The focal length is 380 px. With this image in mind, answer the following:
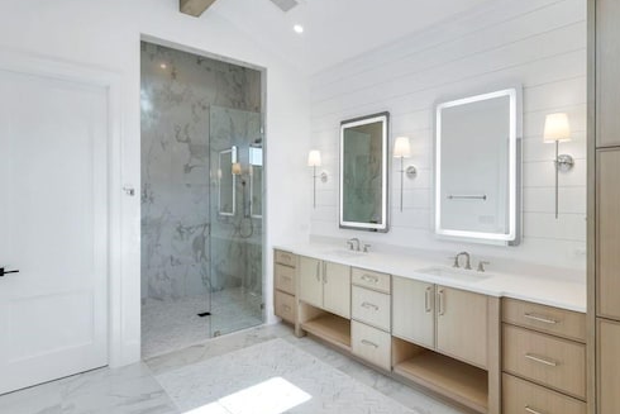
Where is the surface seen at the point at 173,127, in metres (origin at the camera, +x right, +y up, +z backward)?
(-1.84, 1.09, -5.31)

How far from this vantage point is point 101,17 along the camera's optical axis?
10.6ft

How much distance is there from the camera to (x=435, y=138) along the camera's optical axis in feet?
10.3

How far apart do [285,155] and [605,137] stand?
3.18 m

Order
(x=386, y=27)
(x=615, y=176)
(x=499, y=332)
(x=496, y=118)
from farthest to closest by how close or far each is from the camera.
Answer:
(x=386, y=27) → (x=496, y=118) → (x=499, y=332) → (x=615, y=176)

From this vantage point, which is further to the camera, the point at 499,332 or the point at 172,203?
the point at 172,203

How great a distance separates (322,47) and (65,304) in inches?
129

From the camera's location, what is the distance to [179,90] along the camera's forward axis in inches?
209

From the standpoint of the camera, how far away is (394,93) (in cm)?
351

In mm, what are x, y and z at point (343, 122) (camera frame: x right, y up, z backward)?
(374, 922, -4054)

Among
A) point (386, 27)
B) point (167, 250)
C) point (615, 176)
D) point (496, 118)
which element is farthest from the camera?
point (167, 250)

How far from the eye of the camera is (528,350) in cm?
206

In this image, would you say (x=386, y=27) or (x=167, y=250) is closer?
(x=386, y=27)

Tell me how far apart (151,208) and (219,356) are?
2.51 m

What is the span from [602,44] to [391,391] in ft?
8.40

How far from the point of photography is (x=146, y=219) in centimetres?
516

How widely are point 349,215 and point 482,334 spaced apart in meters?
1.98

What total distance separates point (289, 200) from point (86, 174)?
1969 millimetres

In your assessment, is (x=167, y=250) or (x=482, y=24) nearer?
(x=482, y=24)

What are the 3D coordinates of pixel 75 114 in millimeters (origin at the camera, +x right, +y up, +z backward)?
(-1869, 744, -3187)

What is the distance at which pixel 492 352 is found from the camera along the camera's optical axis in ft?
7.21

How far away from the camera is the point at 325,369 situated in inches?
126

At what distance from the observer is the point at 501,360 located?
2.18 m
